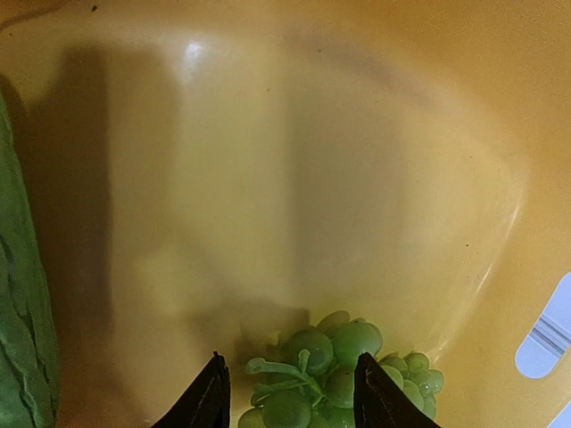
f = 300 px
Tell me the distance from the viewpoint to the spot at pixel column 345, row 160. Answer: The estimated depth of the spot at pixel column 345, row 160 from the camera is 9.7 centimeters.
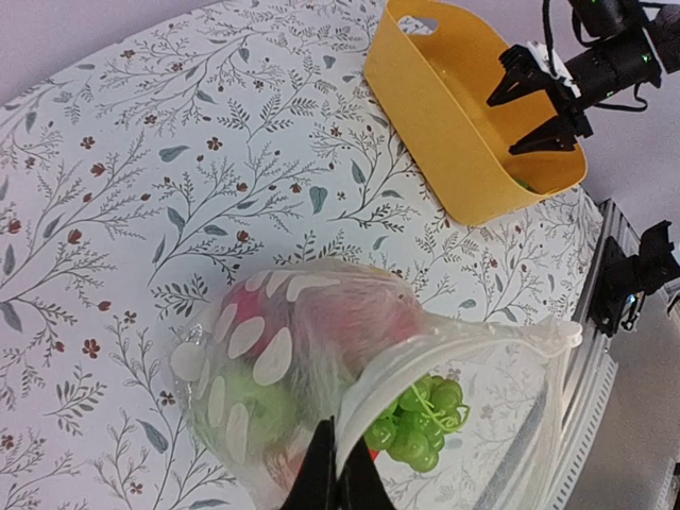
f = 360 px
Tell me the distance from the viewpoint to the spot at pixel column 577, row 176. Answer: The estimated depth of the spot at pixel column 577, row 176 from the camera is 39.6 centimeters.
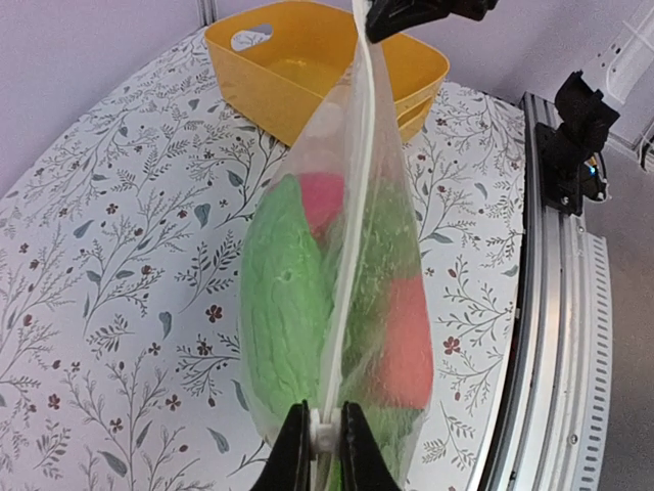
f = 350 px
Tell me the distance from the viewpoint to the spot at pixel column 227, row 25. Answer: The estimated depth of the spot at pixel column 227, row 25 from the camera is 43.2 centimeters.
